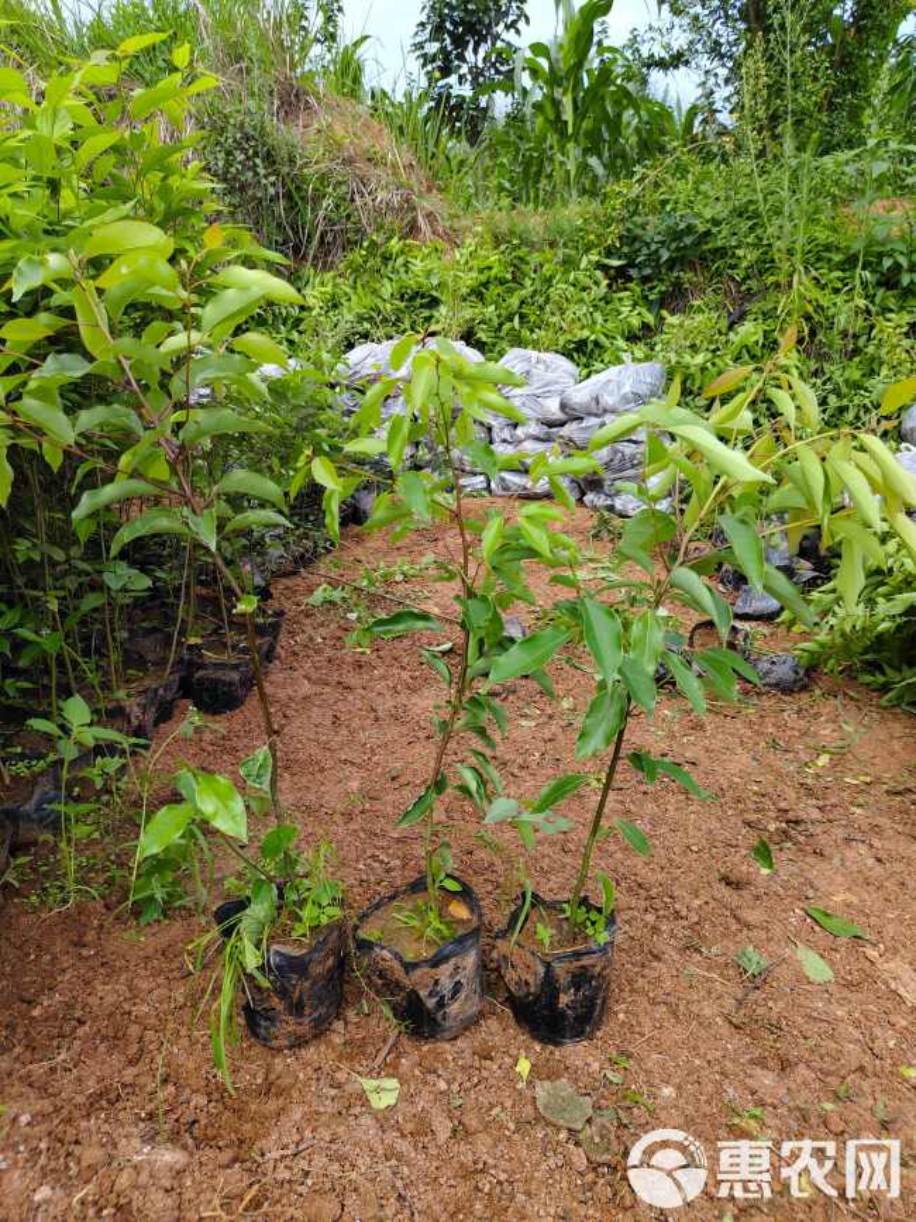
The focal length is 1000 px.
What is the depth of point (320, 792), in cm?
180.4
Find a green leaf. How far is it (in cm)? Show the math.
Position in the image: (720, 455)
Edge pixels: (672, 424), (771, 482)
Size in the image = √((771 - 672)² + (482 - 424)²) = 115 px
Actual size ≈ 10.0 cm
Depth = focal length × actual size / size in the image = 1000 × 10.0 / 115 = 87.0 cm
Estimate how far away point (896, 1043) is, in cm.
132.8
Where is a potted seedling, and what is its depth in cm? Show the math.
Position in the image: (467, 670)
Edge pixels: (438, 1036), (455, 354)
Size in the image = √((455 - 438)² + (1036 - 354)²) = 682 px
Actual size ≈ 83.8 cm
Depth = focal length × actual size / size in the image = 1000 × 83.8 / 682 = 122.9 cm
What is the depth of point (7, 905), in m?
1.512
